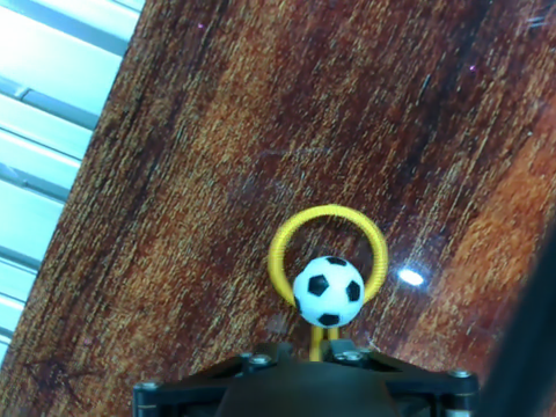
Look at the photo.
How far does the surface at column 335, row 175 lie from the point of view of this shot? I need it in cm.
Answer: It's about 27.3 cm away.
How far does the surface at column 234, row 264 lie from the point of view of this shot? I need it in cm.
Answer: It's about 27.6 cm away.
How far does the surface at column 415, row 283 lie from the point of view of this shot? I need it in cm.
Answer: It's about 27.9 cm away.
How far does the surface at column 519, row 195 lie from the point of view of this shot? I need it in cm.
Answer: It's about 27.6 cm away.
How far does the surface at column 180, row 229 lie from the point of view of this shot? I need it in cm.
Answer: It's about 27.4 cm away.
